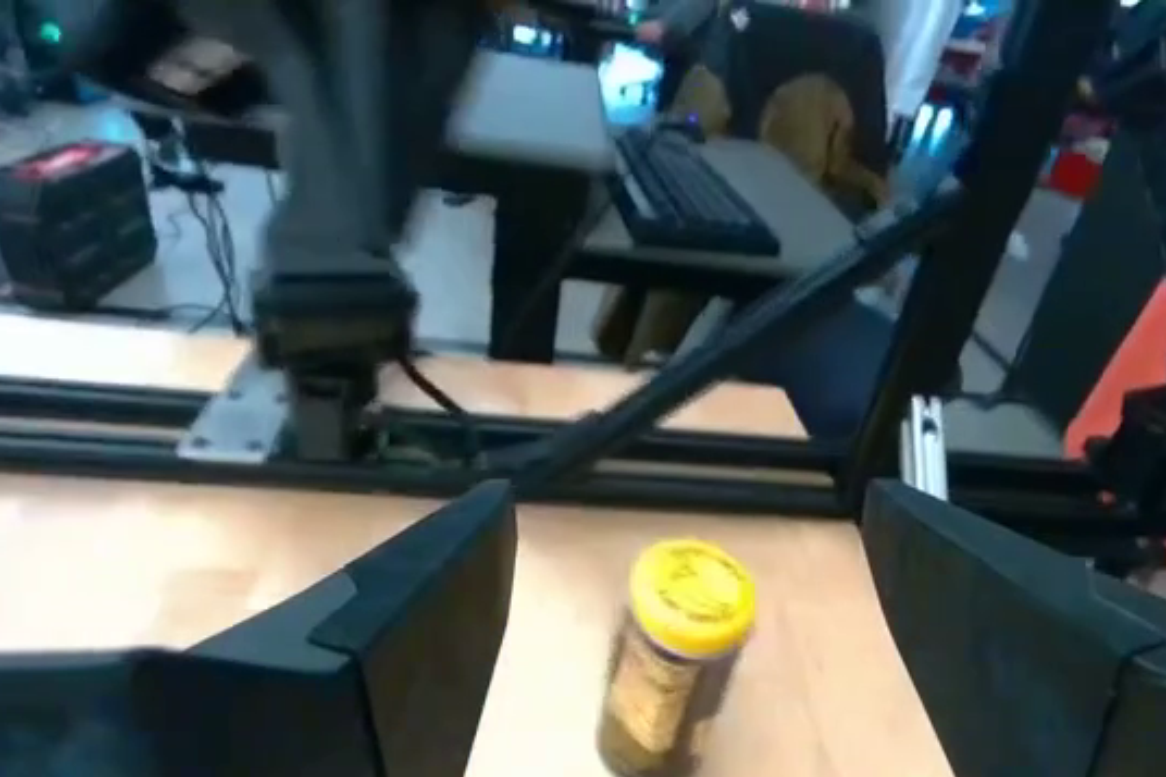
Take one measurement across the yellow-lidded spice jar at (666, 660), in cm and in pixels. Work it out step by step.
Actual size ≈ 4.8 cm
Edges: (612, 647), (730, 677)
Size in pixels = √((730 - 612)² + (677 - 647)²) = 122 px
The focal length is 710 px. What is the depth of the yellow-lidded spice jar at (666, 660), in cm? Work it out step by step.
Distance from the camera = focal length × actual size / size in pixels = 710 × 4.8 / 122 = 27.9 cm
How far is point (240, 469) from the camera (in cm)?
42.2
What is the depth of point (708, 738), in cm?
33.4
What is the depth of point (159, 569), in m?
0.371
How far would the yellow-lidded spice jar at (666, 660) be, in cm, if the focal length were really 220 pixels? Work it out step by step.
Distance from the camera = focal length × actual size / size in pixels = 220 × 4.8 / 122 = 8.7 cm
